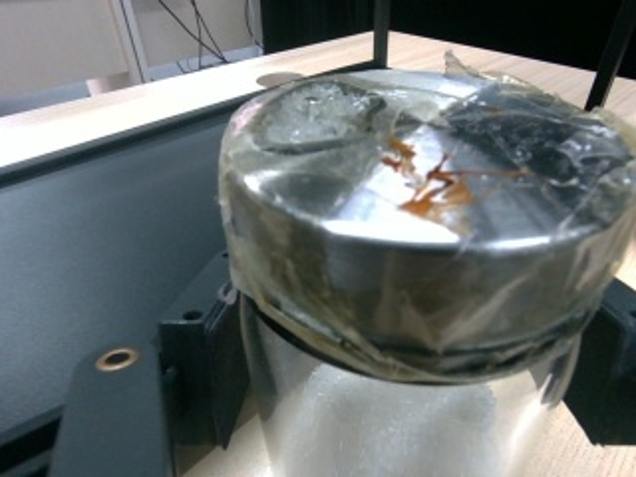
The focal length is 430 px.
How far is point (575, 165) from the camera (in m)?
0.061
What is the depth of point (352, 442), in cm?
6.7
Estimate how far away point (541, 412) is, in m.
0.072
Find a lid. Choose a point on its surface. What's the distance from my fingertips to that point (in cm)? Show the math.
Where the fingertips would meet: at (394, 267), depth: about 11.4 cm
Lid: at (432, 193), depth: about 5.4 cm
Forward = object depth - fingertip depth = 5.4 - 11.4 = -6.0 cm
Right of the fingertips: about 0.0 cm
Down from the fingertips: about -1.3 cm
Total distance = sqrt(forward^2 + right^2 + down^2) = sqrt((-6.0)^2 + 0.0^2 + (-1.3)^2) = 6.1 cm
